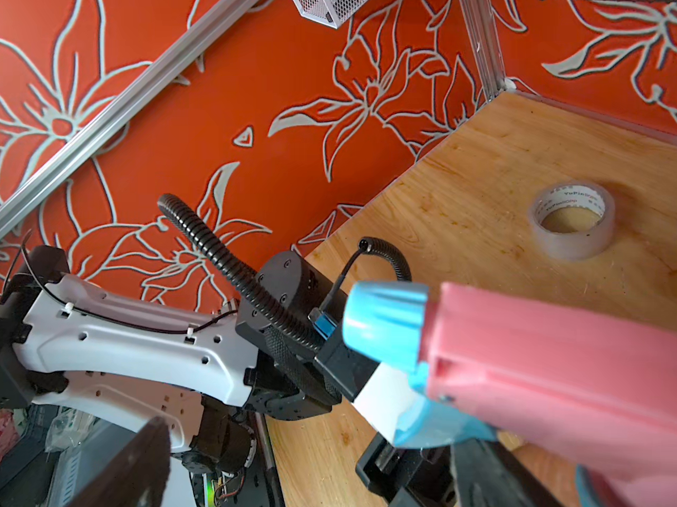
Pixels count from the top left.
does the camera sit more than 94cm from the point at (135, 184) No.
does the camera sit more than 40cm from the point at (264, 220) Yes.
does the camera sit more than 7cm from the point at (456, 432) Yes.
